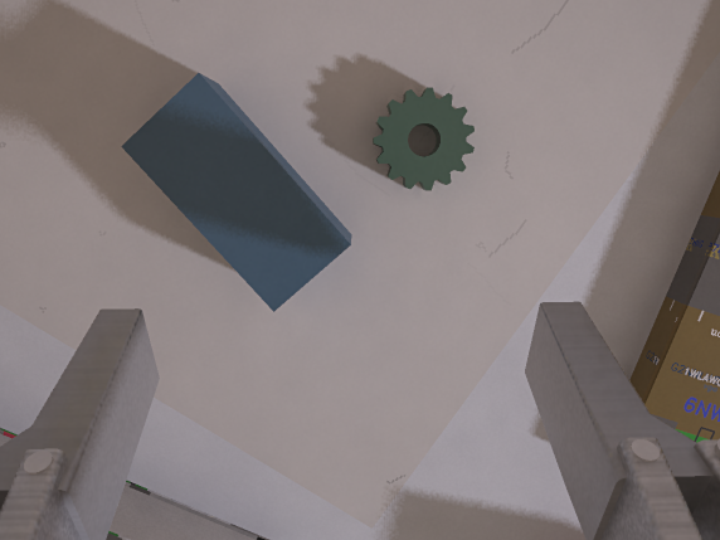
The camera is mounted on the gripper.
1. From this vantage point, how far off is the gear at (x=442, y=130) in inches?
7
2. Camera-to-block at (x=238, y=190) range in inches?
7
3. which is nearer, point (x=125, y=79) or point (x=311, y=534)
point (x=125, y=79)
